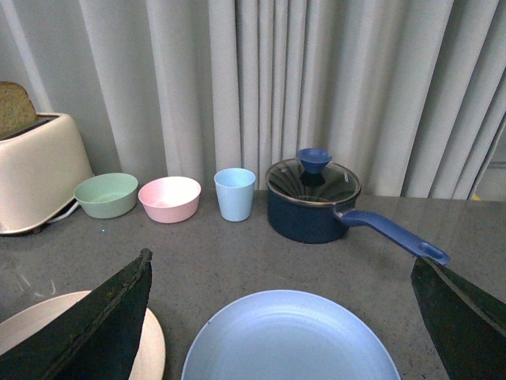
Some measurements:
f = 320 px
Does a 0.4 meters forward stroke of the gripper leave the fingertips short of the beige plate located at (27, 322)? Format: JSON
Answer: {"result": false}
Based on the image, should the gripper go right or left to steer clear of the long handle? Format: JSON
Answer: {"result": "left"}
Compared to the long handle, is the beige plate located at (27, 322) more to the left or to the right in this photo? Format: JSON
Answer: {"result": "left"}
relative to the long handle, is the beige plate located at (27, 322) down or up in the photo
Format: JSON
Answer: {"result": "down"}
